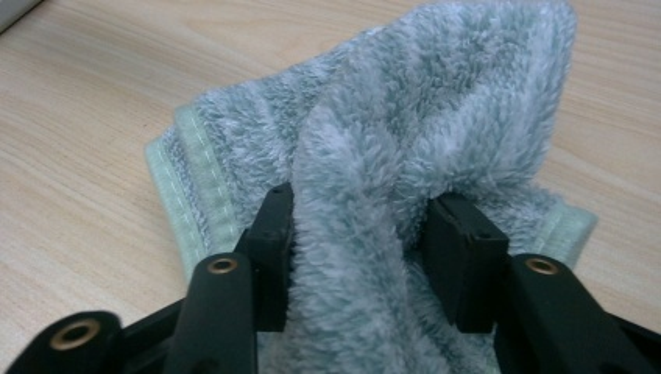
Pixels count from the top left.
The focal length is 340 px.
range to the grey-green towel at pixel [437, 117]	8.6 centimeters
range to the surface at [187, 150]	9.4 centimeters
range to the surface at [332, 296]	6.6 centimeters
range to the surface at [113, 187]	12.8 centimeters
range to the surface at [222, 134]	9.3 centimeters
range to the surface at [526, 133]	8.7 centimeters
